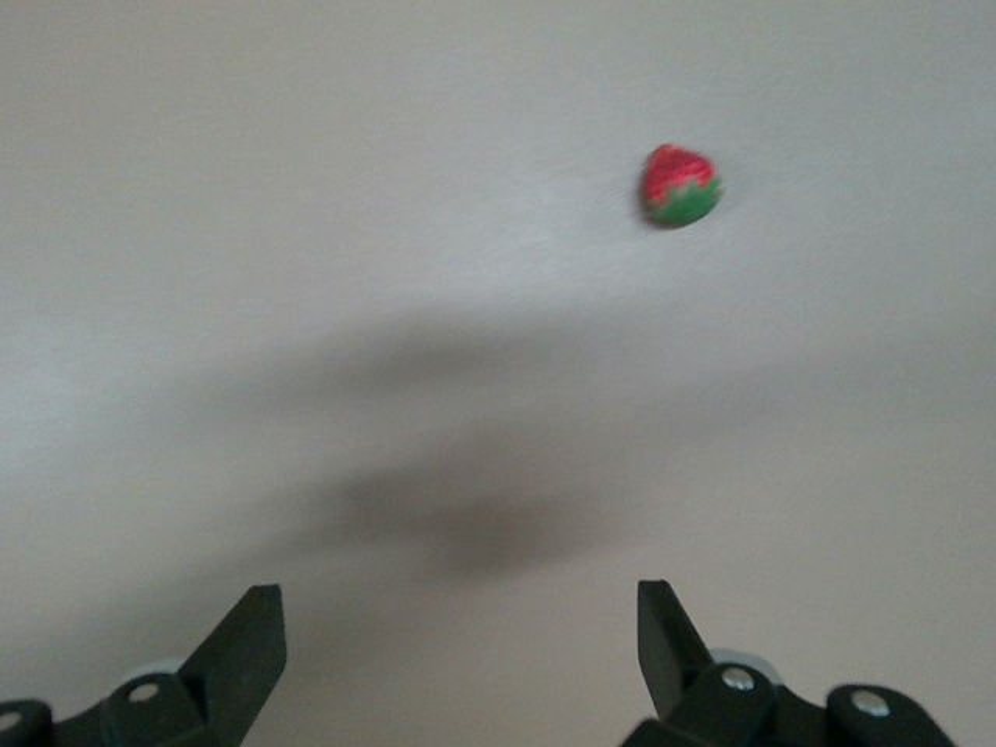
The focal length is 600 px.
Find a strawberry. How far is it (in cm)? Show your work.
Pixel: (682, 187)
Opposite edges: (643, 185), (719, 185)
Apparent size = 719 - 643 = 76 px
Actual size: about 3.3 cm
Distance = focal length * actual size / apparent size = 600 * 3.3 / 76 = 26.1 cm
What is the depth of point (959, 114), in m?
0.272
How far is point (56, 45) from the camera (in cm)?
27.0
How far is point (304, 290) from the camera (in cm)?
28.4
